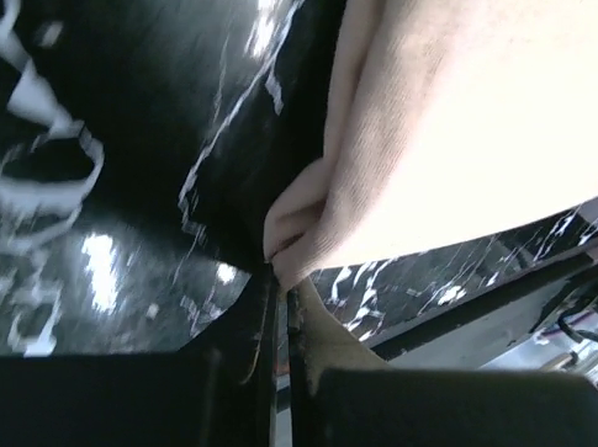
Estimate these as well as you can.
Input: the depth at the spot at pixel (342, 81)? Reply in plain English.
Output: Looks like 0.102 meters.
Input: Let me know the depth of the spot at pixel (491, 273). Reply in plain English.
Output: About 0.284 meters from the camera.
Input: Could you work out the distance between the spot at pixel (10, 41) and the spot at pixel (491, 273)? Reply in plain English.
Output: It's about 0.270 meters.
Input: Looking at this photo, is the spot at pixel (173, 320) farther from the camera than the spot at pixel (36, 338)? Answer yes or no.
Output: yes
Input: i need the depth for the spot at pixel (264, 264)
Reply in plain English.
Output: Close to 0.150 meters.
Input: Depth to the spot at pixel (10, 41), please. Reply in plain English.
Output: Close to 0.071 meters.
